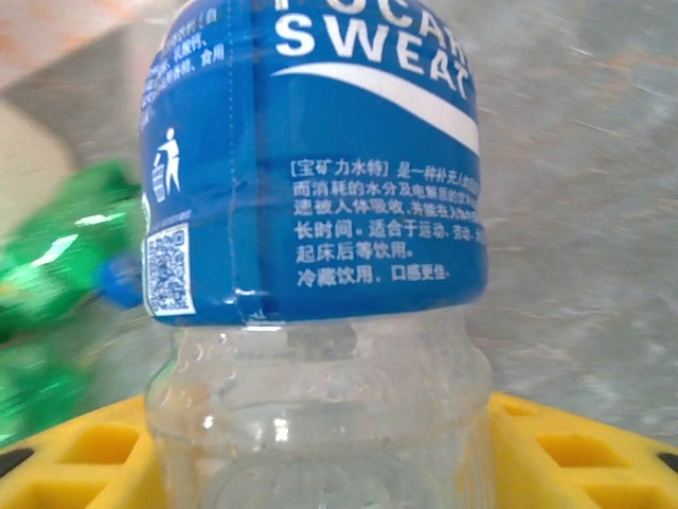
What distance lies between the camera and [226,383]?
0.064 metres

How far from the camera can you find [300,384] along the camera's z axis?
62 millimetres

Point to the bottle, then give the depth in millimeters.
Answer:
[318, 212], 60 millimeters

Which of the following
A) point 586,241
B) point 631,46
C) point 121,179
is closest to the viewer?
point 586,241

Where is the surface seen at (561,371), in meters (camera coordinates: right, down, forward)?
(0.091, 0.050, 0.172)

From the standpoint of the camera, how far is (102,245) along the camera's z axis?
24.8 centimetres

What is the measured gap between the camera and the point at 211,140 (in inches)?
2.44

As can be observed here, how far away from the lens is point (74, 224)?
0.242 meters

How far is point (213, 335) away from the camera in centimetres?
6.6

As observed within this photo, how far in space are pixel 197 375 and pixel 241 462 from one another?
15mm

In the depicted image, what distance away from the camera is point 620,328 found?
17.0cm

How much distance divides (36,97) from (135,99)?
0.522ft

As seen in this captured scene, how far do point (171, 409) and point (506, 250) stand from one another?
17.1cm

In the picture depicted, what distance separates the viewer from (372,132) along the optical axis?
0.063 meters

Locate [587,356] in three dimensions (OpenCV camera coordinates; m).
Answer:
(0.101, 0.044, 0.170)

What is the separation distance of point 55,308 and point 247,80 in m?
0.267

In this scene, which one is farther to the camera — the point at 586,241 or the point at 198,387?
the point at 586,241

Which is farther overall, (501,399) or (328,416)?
(501,399)
